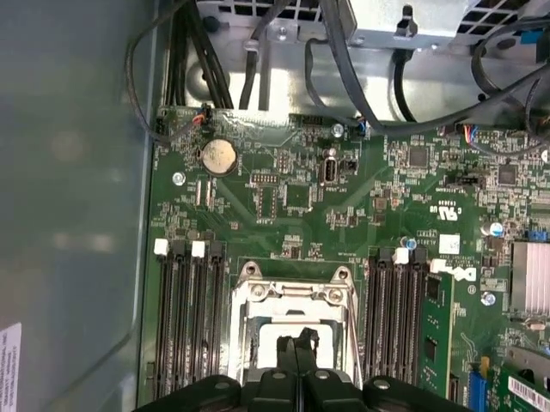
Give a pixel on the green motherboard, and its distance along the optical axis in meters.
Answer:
[344,215], 0.210 meters

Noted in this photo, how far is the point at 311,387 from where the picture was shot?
10.3 centimetres

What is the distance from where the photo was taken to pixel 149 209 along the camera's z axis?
8.13 inches

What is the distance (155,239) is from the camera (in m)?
0.204

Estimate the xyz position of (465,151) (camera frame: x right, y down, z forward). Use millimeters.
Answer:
(121, -38, 214)

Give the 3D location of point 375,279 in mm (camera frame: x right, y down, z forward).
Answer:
(62, 42, 206)

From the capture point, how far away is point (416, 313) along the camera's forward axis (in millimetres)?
205

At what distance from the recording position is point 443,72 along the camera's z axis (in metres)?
0.229

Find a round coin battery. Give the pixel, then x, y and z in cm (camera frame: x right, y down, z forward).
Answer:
(218, 156), at (-3.3, -3.2, 20.1)

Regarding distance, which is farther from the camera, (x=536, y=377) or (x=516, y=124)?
(x=516, y=124)

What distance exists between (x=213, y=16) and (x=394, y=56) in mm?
122

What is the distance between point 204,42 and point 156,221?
11.7 centimetres

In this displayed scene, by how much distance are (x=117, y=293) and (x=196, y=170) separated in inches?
3.24

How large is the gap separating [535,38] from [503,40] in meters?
0.021

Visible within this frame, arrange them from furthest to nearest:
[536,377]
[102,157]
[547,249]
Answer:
[547,249]
[536,377]
[102,157]

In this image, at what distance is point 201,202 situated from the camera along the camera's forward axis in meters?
0.207

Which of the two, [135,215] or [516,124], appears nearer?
[135,215]

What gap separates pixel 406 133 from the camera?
0.203 m

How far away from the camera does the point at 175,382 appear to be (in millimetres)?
201
